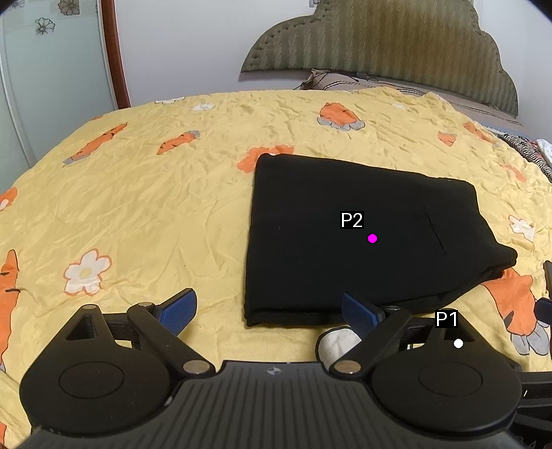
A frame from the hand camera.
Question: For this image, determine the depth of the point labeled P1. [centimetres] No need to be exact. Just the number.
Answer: 6

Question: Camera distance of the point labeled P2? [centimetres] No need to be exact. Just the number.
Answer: 22

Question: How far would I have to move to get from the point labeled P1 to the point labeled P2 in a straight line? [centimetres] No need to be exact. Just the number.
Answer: 16

